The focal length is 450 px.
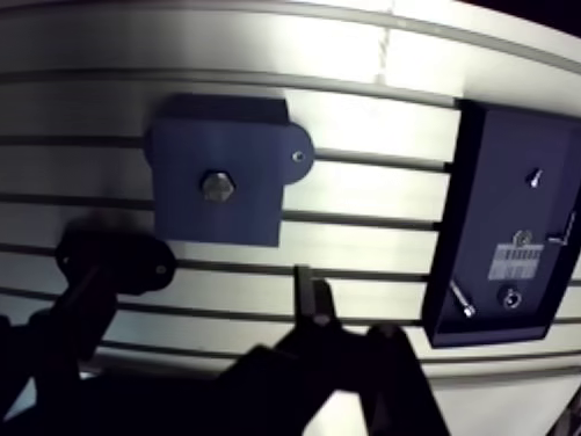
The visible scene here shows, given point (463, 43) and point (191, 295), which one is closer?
point (463, 43)

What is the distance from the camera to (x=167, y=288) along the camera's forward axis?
36.0cm

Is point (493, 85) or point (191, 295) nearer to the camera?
point (493, 85)

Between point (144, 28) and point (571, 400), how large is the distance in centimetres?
62.1

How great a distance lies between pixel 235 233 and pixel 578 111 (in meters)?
0.28

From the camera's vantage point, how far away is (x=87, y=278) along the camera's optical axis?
14.8 cm

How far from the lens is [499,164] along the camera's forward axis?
311 mm

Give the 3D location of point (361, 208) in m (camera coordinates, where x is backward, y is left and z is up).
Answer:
(-0.331, -0.053, 0.007)

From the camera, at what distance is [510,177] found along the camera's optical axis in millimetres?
317

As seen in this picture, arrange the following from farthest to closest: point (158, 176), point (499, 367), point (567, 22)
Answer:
point (499, 367)
point (567, 22)
point (158, 176)

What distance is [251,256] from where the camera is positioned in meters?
0.35

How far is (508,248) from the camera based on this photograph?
0.34 metres

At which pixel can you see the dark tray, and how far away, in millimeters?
(480, 139), 277 millimeters

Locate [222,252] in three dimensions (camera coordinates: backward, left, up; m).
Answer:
(-0.345, 0.053, -0.027)

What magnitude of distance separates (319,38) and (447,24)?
89 millimetres

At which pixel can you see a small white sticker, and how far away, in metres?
(514, 258), 0.350 metres

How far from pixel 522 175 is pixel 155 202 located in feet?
0.89

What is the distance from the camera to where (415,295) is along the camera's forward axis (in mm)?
371

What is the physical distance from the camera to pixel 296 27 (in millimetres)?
270
